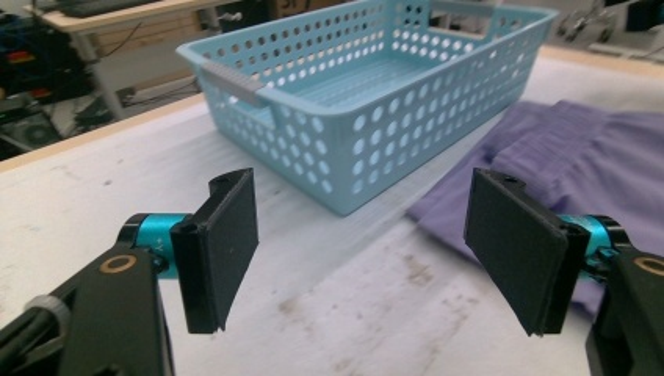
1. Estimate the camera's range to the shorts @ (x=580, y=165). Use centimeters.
approximately 23.2 centimeters
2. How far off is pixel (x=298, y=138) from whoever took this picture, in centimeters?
approximately 22.0 centimeters
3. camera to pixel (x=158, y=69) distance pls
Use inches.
approximately 65.0 inches
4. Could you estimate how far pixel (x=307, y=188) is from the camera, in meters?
approximately 0.250 meters
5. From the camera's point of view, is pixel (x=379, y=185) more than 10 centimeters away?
yep
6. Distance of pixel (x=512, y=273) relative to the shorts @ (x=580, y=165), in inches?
approximately 7.8 inches
